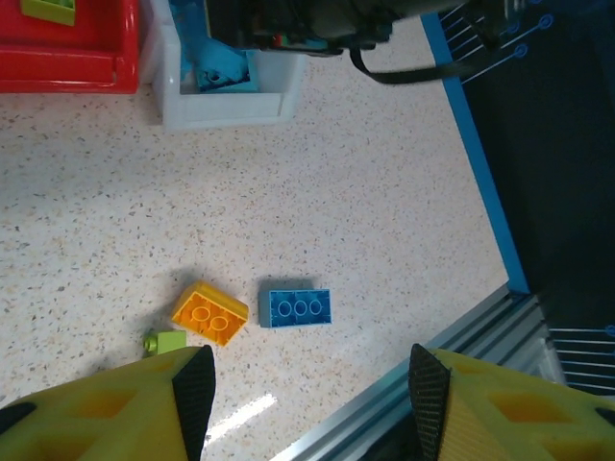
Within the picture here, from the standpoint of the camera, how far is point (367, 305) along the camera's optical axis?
40.1 cm

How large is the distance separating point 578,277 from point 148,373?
64.6cm

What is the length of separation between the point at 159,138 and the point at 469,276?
1.391 ft

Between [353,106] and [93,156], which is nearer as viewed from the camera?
[93,156]

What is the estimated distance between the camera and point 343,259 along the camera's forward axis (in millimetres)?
394

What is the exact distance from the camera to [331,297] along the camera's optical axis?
14.83 inches

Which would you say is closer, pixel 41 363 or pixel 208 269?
pixel 41 363

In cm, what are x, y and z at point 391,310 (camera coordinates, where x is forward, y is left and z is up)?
(41.8, -9.4, -9.0)

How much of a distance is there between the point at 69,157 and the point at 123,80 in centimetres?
6.8

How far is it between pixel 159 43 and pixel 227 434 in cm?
29.6

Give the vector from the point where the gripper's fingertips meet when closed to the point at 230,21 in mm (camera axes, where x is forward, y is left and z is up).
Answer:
(134, 49, 162)

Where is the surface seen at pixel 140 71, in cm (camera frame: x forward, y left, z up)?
(28.7, 12.9, 12.3)

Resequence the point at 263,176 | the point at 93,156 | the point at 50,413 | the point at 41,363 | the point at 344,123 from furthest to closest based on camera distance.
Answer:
the point at 344,123 > the point at 263,176 > the point at 93,156 > the point at 41,363 > the point at 50,413

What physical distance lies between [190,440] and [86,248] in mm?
231

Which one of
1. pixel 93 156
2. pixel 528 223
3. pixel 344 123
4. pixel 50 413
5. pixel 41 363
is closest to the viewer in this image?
pixel 50 413

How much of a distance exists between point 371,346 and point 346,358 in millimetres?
36

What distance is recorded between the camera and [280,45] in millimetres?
219

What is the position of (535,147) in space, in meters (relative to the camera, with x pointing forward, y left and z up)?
(0.553, -0.341, 0.123)

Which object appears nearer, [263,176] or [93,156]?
[93,156]

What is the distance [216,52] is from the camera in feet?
1.00

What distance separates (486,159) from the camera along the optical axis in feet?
2.01

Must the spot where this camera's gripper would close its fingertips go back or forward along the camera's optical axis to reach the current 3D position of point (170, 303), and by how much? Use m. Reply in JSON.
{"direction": "forward", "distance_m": 0.197}

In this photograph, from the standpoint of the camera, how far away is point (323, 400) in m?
0.35

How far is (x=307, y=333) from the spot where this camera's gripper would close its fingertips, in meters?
0.27

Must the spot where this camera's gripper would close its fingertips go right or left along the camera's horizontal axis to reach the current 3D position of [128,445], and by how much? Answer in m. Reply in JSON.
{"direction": "left", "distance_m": 0.027}

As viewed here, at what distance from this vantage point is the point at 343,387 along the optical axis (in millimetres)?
364

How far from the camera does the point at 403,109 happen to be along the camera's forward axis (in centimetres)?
50.0
